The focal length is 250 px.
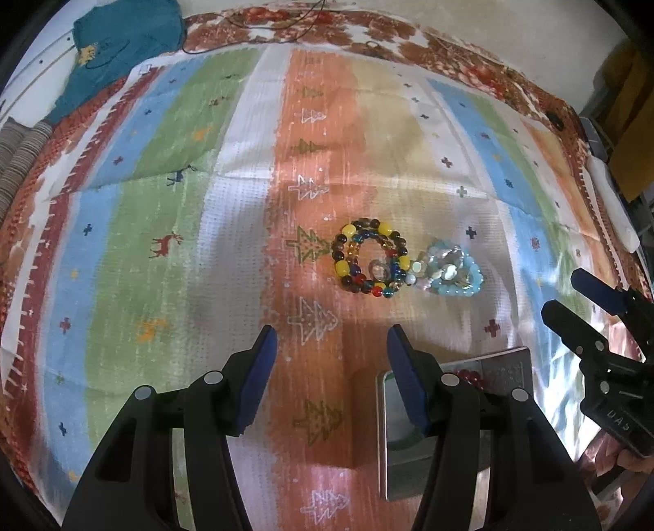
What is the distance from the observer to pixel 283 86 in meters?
0.317

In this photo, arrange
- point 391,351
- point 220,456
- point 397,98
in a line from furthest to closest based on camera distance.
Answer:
point 397,98, point 391,351, point 220,456

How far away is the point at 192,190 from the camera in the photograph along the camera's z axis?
0.734 ft

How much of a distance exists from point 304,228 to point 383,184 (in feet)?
0.358

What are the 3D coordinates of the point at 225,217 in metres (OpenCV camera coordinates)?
(-0.101, -0.050, 0.222)

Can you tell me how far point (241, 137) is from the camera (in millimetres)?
264

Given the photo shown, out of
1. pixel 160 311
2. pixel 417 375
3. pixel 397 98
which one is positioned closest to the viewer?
pixel 417 375

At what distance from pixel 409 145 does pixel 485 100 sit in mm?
457

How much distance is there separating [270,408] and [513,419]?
0.163m

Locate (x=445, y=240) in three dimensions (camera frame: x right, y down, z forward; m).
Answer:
(0.127, -0.032, 0.259)

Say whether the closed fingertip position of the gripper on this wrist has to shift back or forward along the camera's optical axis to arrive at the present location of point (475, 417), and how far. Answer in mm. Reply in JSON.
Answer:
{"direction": "back", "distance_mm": 74}

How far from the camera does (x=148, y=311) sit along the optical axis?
0.578 ft

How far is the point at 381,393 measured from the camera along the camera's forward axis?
0.427 ft

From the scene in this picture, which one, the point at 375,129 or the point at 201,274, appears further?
the point at 375,129

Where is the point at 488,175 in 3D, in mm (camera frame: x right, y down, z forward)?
(248, -147, 320)

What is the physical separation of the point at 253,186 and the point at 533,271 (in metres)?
0.376

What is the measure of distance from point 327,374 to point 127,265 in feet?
0.704

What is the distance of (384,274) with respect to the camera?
0.762ft

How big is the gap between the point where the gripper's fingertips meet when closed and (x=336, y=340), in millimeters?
75

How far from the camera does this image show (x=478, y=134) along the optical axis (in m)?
0.370

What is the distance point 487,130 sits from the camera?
0.391 m

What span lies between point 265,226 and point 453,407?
0.688 feet

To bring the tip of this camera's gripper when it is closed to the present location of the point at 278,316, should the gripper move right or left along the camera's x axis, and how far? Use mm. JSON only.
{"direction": "left", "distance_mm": 42}

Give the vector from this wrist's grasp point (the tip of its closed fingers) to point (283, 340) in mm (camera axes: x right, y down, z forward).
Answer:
(-37, 21, 58)

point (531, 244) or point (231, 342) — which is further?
point (531, 244)

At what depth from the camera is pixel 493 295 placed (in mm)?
242

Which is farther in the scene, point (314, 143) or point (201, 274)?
point (314, 143)
